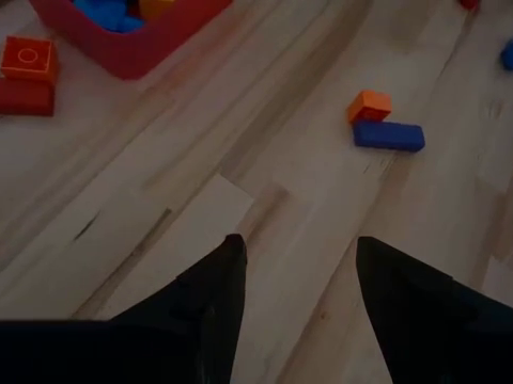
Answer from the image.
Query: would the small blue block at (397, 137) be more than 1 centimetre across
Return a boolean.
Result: true
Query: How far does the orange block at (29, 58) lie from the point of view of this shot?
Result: Estimated at 27.0 centimetres.
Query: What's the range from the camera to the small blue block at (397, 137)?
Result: 35.1 centimetres, roughly.
